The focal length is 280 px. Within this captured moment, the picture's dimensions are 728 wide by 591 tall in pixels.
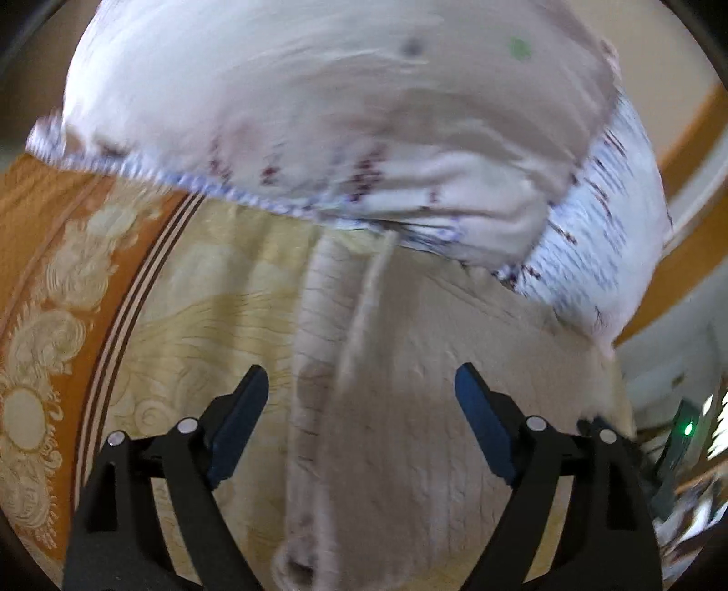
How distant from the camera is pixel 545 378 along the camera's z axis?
26.0cm

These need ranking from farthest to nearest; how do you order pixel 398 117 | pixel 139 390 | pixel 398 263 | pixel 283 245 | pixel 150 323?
pixel 398 263 > pixel 283 245 > pixel 398 117 > pixel 150 323 > pixel 139 390

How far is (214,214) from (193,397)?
0.135m

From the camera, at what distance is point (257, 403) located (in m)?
0.096

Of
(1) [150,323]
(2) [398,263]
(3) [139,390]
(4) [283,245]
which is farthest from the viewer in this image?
(2) [398,263]

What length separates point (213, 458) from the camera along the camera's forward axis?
0.061 meters

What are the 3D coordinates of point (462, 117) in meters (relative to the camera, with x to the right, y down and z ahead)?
(0.071, -0.128, 0.158)

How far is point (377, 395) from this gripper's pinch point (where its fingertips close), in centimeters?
4.1

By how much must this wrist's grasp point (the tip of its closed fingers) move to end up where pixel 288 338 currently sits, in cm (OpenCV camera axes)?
(-4.4, -1.0, 3.1)

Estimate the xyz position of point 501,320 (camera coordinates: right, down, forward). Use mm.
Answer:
(144, 25, 263)

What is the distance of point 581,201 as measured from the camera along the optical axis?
0.845 feet

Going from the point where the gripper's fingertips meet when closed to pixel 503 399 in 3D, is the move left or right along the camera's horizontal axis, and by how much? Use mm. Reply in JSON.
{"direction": "right", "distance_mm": 50}

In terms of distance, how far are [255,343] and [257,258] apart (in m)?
0.063

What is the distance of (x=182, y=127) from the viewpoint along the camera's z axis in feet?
0.413

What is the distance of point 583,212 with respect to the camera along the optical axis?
0.258 m

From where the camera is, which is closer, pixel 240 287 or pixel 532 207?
pixel 240 287

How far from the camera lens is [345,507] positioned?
0.115 metres

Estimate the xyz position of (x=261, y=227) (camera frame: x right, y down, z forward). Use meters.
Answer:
(-0.077, -0.053, 0.197)

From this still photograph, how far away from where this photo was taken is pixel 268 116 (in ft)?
0.438

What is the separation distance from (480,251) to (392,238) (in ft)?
0.290

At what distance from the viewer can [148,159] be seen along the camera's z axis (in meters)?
0.147

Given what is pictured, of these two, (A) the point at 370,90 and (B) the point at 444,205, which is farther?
(B) the point at 444,205

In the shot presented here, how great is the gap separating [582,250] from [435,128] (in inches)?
10.30

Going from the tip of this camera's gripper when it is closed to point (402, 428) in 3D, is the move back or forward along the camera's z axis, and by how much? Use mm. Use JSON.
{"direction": "forward", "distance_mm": 26}

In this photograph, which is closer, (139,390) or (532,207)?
(139,390)

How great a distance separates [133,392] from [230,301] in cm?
8.1
